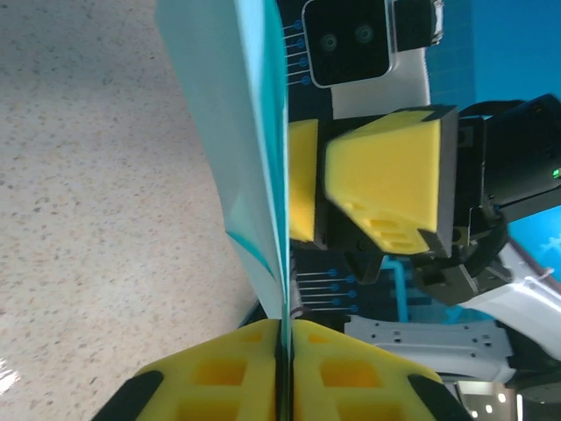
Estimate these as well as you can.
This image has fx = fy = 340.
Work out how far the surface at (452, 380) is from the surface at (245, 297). 29.5 centimetres
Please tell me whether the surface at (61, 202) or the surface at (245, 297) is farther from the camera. the surface at (245, 297)
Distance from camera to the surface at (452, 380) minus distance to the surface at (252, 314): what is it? -13.5 centimetres
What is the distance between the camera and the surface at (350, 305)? 78.1 centimetres
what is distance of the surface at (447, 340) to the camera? 40.8 centimetres
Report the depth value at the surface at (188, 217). 39.6 centimetres
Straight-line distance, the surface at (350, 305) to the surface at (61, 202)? 66.5 centimetres
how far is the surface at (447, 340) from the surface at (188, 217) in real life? 34.3 centimetres
